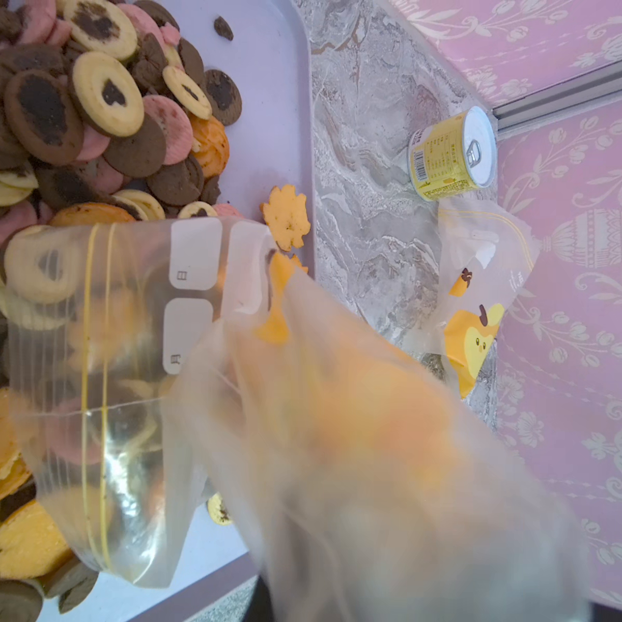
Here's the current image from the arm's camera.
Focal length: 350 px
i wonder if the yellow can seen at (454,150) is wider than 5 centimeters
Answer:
Yes
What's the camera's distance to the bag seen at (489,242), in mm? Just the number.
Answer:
375
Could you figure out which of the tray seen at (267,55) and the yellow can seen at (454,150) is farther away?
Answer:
yellow can
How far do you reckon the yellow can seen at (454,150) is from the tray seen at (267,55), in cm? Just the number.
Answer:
19.7
